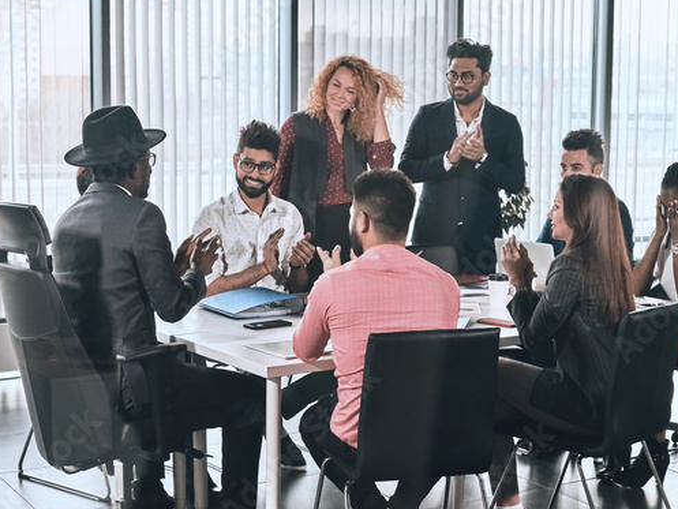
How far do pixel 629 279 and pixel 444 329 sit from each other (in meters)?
0.79

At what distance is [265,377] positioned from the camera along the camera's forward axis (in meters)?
3.70

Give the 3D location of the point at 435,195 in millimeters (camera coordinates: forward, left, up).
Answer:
(5900, -480, 290)

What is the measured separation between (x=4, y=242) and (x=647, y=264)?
2.95 metres

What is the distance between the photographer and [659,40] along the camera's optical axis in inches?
326

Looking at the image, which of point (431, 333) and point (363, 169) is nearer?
point (431, 333)

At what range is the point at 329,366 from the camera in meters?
3.79

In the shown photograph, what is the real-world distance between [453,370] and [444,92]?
4418mm

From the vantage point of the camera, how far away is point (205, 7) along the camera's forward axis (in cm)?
682

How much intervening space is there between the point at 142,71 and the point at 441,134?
186 cm

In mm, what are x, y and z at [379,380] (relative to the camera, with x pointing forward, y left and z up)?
(3364, -116, -355)

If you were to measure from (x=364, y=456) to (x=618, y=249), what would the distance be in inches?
44.2

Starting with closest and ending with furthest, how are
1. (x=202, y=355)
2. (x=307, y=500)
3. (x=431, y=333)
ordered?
(x=431, y=333)
(x=202, y=355)
(x=307, y=500)

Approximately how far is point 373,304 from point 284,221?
1.52 m

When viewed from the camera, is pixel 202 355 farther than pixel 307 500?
No

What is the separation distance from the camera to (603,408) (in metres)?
3.86

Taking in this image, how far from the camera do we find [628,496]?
4881 millimetres

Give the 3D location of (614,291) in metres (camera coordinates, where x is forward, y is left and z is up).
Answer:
(3.84, -0.89, -0.12)

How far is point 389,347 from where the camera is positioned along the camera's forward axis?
334 centimetres

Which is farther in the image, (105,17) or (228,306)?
(105,17)

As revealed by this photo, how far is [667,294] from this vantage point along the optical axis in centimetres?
510

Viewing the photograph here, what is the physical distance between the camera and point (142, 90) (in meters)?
6.72

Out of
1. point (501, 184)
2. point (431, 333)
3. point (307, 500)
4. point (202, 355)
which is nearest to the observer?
point (431, 333)
